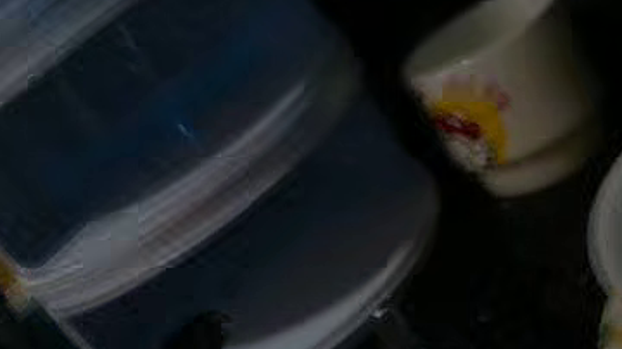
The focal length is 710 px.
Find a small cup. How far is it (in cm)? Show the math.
Position in the image: (507, 85)
Opposite edges: (441, 139), (580, 53)
Size in pixels = √((580 - 441)² + (139 - 53)²) = 163 px
Actual size ≈ 7.7 cm
Depth = focal length · actual size / size in pixels = 710 · 7.7 / 163 = 33.5 cm
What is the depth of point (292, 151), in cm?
33.4
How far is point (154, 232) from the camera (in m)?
0.335
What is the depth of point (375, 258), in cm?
37.9
